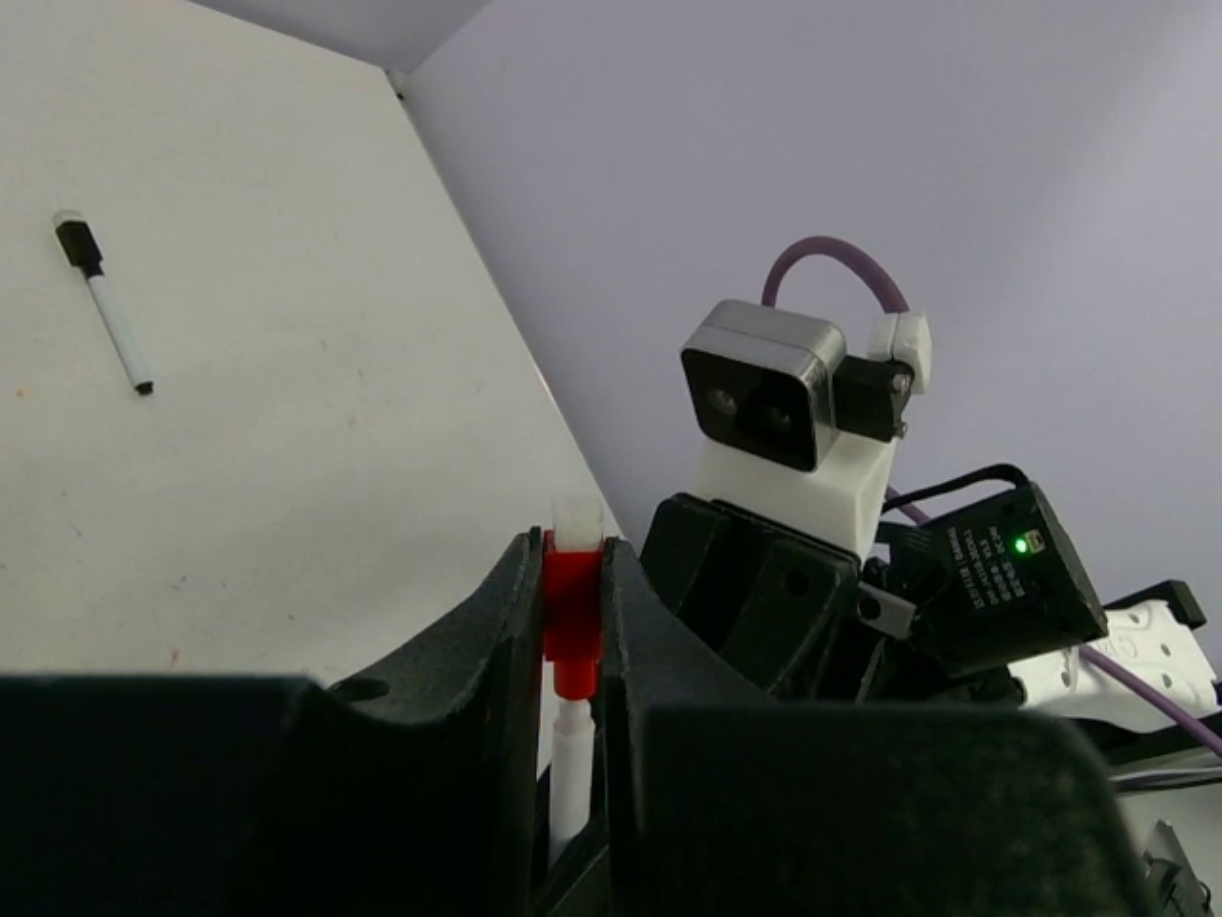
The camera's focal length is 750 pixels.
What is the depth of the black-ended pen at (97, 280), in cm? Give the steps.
True size ≈ 11.6 cm
Edge pixels: (62, 210), (152, 390)
Size in pixels = √((152 − 62)² + (390 − 210)²) = 201 px
Distance = focal length × true size / size in pixels = 750 × 11.6 / 201 = 43.3 cm
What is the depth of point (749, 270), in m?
0.778
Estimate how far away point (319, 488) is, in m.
0.506
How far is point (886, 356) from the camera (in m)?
0.206
